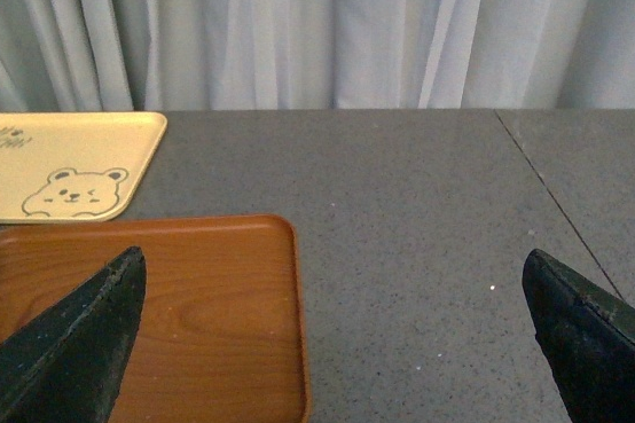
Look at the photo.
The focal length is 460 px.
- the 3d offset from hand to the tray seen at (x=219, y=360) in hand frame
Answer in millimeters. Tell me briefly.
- 67 millimeters to the left, 233 millimeters down and 144 millimeters forward in the hand's frame.
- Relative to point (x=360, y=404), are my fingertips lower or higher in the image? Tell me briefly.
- The fingertips are higher in the image.
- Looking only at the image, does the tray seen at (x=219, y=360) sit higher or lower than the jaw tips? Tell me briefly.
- The tray seen at (x=219, y=360) is lower in the image.
